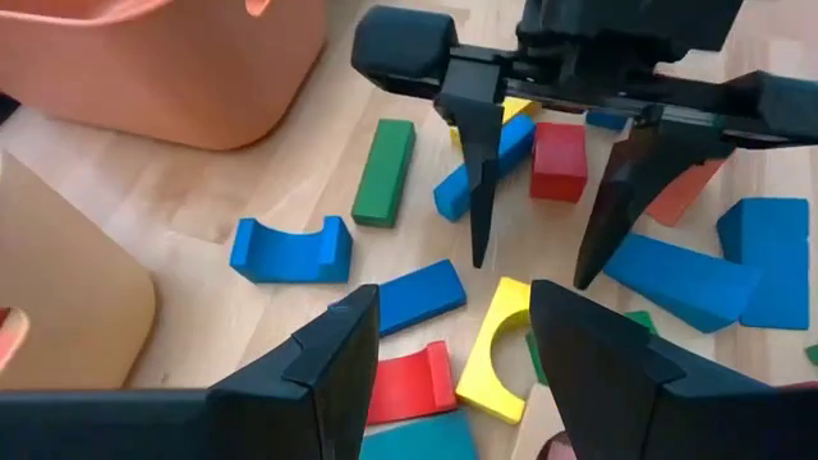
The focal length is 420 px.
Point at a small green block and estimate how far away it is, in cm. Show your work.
Pixel: (378, 196)
Endpoints: (365, 168), (404, 178)
Size in the image = sqrt((404 - 365)**2 + (178 - 168)**2) = 40 px
True size ~ 2.5 cm
Depth = focal length * true size / size in the image = 420 * 2.5 / 40 = 26.2 cm
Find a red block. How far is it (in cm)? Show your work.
Pixel: (413, 391)
Endpoints: (401, 357), (413, 417)
Size in the image = sqrt((413 - 401)**2 + (417 - 357)**2) = 61 px
True size ~ 2.9 cm
Depth = focal length * true size / size in the image = 420 * 2.9 / 61 = 20.0 cm
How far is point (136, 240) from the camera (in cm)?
27.3
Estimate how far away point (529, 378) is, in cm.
20.6
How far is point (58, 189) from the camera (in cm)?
30.3
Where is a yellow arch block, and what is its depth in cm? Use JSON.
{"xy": [481, 389], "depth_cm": 17.9}
